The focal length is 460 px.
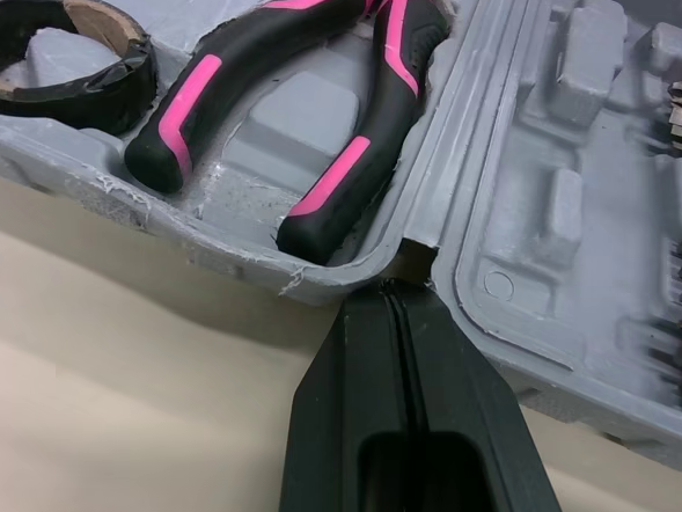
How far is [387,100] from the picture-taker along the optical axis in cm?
11.5

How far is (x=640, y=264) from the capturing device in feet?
0.371

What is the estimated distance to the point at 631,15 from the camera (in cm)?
18.8

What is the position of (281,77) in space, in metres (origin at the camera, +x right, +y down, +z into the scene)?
(-0.016, -0.048, 0.123)

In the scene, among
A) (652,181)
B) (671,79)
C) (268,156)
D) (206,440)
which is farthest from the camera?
(671,79)

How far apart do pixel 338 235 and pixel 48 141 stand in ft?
0.198

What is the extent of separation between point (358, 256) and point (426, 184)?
0.025m

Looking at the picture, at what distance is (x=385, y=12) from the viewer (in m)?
0.132

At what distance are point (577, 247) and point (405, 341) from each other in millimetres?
62

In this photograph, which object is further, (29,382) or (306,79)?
(306,79)

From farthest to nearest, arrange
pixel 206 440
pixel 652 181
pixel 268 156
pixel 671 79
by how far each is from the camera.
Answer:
pixel 671 79 → pixel 652 181 → pixel 268 156 → pixel 206 440

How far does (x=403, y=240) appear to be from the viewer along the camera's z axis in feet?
0.309

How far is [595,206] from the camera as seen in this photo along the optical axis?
0.404 ft

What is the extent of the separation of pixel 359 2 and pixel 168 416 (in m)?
0.124

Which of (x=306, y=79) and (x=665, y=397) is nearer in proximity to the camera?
(x=665, y=397)

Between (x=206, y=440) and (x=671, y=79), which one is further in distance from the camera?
(x=671, y=79)

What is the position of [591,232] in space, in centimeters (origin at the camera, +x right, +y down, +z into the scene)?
(6.6, -0.6, 11.7)

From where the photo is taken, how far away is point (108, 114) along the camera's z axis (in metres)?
0.102

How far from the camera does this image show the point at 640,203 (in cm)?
12.5

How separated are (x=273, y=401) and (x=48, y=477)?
4.1 centimetres

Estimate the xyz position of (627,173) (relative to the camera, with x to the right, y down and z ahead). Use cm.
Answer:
(8.5, -2.5, 13.2)

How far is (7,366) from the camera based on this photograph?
0.285ft

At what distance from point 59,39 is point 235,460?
0.110m
